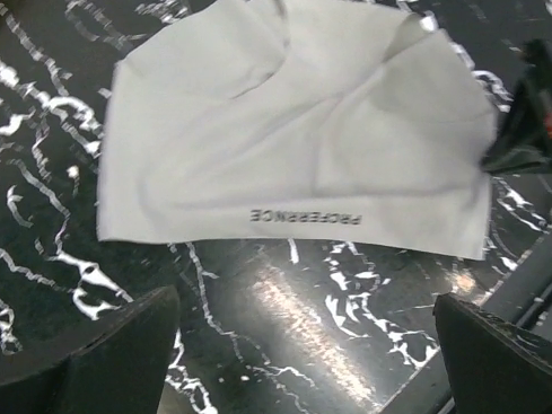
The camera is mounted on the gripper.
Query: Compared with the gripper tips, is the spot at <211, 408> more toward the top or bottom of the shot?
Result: bottom
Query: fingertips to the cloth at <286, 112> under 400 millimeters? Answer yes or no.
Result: yes
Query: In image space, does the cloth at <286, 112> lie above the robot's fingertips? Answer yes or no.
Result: yes
